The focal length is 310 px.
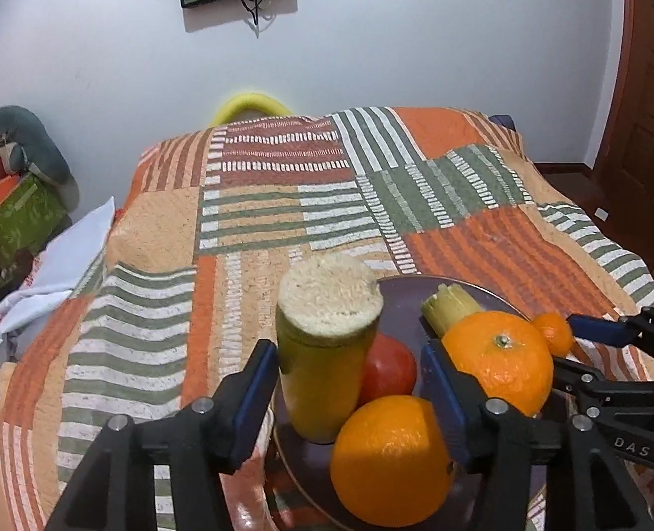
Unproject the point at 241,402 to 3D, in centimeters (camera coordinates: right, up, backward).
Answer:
(-2.6, -3.9, -8.0)

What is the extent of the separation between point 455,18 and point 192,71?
106.6 cm

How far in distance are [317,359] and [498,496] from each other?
0.07 m

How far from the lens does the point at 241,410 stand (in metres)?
0.08

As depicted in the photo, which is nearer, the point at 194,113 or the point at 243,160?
the point at 243,160

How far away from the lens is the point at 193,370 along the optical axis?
0.659 ft

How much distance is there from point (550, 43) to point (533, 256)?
1574mm

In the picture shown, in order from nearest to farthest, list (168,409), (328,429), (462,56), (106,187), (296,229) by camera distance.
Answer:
(328,429), (168,409), (296,229), (462,56), (106,187)

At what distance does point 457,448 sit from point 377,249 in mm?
245

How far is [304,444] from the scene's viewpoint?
0.15 metres

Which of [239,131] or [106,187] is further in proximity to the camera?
[106,187]

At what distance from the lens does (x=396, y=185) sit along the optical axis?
37.8 cm

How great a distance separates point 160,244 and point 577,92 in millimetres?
2077

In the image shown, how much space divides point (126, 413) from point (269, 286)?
0.552 ft

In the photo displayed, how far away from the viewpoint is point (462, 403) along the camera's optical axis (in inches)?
2.94

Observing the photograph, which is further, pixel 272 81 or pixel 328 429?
pixel 272 81

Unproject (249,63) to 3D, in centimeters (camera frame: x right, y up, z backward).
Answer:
(-30.0, 74.6, -93.0)

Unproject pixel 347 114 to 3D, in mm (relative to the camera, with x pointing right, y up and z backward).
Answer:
(30, 255, -473)

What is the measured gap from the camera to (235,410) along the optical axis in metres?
0.08

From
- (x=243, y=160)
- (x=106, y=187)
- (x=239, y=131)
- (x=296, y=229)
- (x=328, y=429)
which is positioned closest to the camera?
(x=328, y=429)

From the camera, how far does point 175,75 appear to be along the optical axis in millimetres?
888

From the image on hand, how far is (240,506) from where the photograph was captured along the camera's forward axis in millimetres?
116

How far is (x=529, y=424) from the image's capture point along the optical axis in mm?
61
